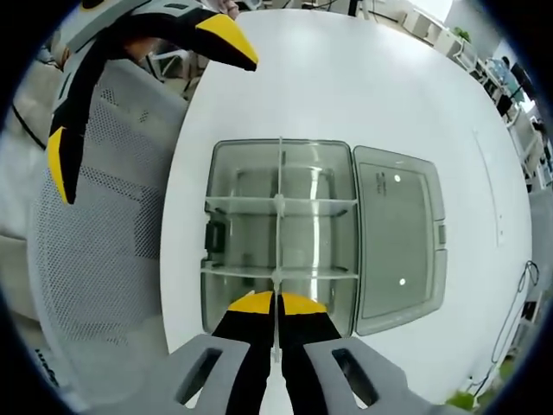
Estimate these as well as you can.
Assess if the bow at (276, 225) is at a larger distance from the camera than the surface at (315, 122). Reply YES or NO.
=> I'd need a view that shows the bow, and this one doesn't.
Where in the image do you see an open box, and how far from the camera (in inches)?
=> (214, 173), 5.5 inches
